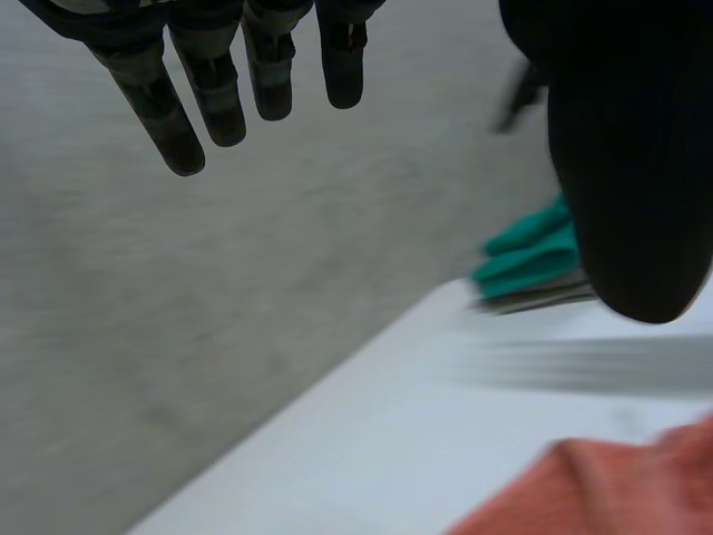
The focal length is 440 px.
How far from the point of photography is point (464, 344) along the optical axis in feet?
1.98

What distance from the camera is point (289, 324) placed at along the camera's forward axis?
74.2 centimetres

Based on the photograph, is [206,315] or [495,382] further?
[206,315]

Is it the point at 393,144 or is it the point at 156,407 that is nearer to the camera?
the point at 156,407

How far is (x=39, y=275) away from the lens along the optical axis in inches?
21.61

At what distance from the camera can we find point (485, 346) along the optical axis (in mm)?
566

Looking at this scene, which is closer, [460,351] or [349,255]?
[460,351]

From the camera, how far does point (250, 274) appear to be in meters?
0.71

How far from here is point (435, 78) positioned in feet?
3.54

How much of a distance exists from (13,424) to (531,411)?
579mm

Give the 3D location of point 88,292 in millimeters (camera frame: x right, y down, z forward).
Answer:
(-358, 28, 578)

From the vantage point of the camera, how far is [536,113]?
1341 millimetres

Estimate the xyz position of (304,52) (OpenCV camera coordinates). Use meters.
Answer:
(-0.104, -0.428, 0.852)

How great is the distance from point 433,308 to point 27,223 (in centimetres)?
64.4

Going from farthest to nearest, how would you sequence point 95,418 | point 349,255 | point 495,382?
point 349,255 → point 95,418 → point 495,382

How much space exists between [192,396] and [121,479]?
13.1 centimetres

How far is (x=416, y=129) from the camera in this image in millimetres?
1008

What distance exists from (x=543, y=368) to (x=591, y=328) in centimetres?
8.2

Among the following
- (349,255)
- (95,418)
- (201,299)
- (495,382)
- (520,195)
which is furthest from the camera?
(520,195)

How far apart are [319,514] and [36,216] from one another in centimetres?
50.3

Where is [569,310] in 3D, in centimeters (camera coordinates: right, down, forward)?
(26.7, 4.9, 54.9)

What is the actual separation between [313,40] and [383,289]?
20.36 inches

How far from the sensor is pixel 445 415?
1.498ft
